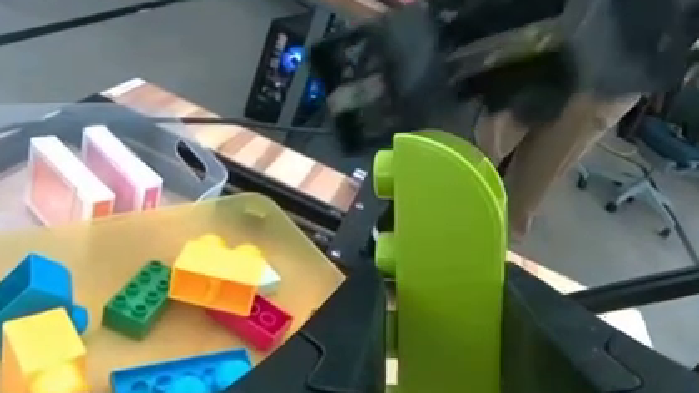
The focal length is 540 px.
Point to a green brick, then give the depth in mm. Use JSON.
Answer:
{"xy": [440, 292], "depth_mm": 94}

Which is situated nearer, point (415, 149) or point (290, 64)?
point (415, 149)

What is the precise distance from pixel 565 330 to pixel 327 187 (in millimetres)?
626

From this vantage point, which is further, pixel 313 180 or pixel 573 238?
pixel 573 238

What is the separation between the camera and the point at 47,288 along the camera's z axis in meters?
0.352

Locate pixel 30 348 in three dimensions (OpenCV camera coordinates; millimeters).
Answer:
(-176, 84, 312)

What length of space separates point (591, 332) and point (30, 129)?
0.546m

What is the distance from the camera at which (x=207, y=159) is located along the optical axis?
1.732ft

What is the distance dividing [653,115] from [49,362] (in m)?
3.577

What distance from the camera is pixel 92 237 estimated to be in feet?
1.360

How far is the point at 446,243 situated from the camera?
94mm

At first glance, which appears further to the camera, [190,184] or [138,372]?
[190,184]

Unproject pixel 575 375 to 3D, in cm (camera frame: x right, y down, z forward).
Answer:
(2.7, 2.2, 6.3)

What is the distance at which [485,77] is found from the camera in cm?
21.5

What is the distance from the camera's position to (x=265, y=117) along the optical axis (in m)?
2.428

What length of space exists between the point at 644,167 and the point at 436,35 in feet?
12.922

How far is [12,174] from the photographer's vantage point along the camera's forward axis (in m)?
0.513

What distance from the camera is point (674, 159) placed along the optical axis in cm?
320.5
